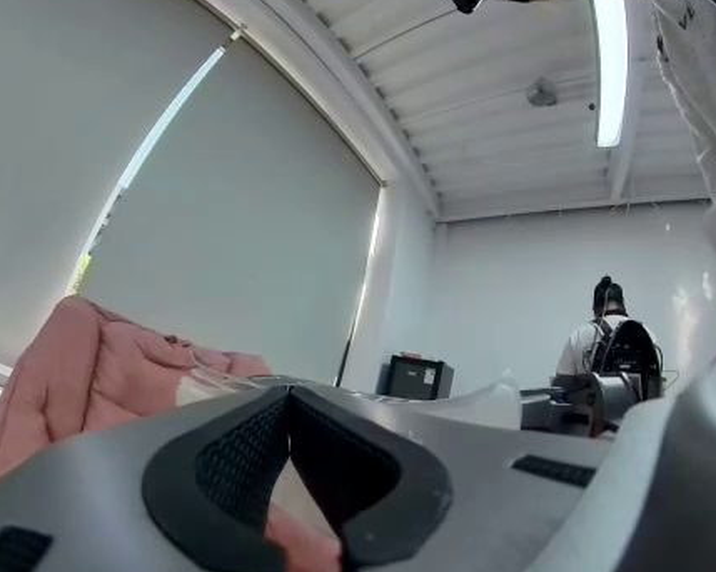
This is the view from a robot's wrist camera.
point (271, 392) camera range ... 9.5 cm
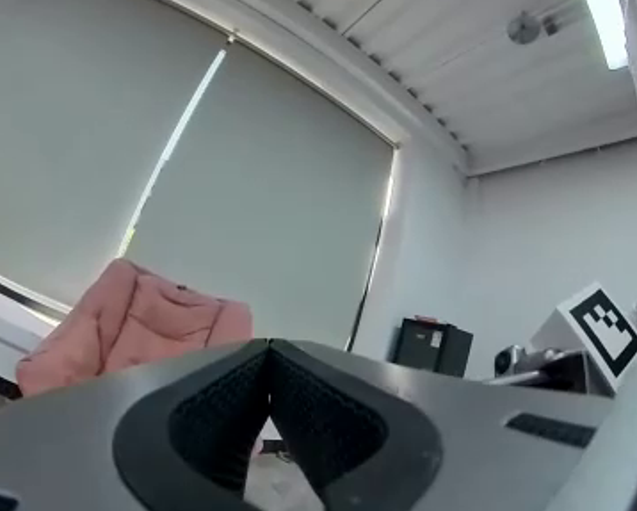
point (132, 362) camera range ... 78.1 cm
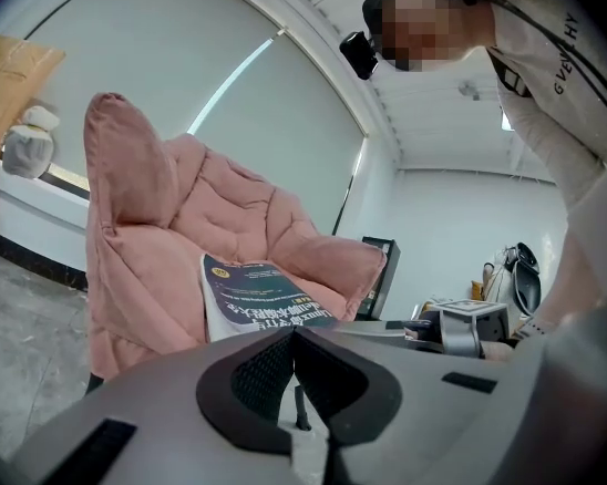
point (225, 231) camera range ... 55.6 cm
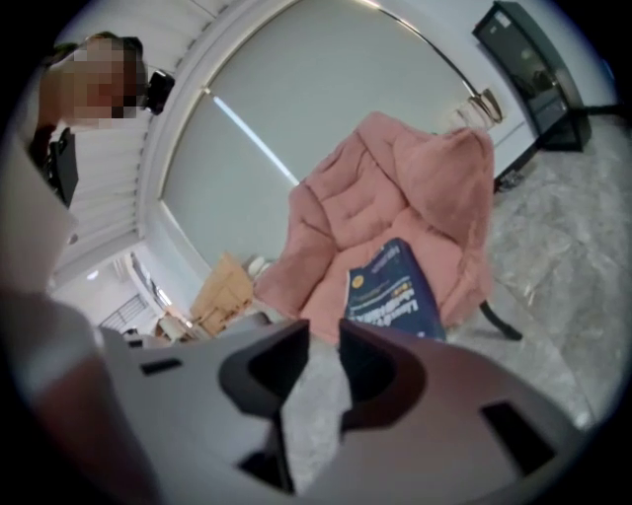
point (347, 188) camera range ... 65.9 cm
